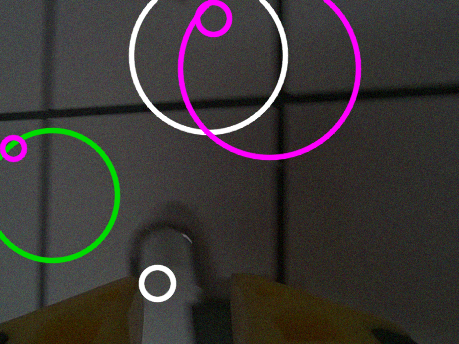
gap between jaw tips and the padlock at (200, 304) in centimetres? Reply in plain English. The straight-line distance between the gripper tips and the padlock at (200, 304) is 4.2 cm.
